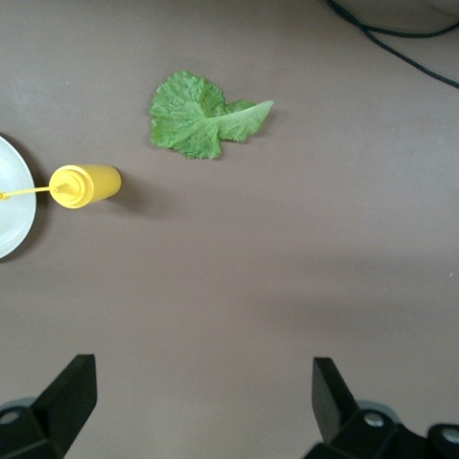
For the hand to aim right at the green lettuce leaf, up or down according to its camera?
Up.

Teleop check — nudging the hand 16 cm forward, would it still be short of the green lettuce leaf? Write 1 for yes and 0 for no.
1

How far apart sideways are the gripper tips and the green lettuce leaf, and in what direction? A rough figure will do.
4 cm left.

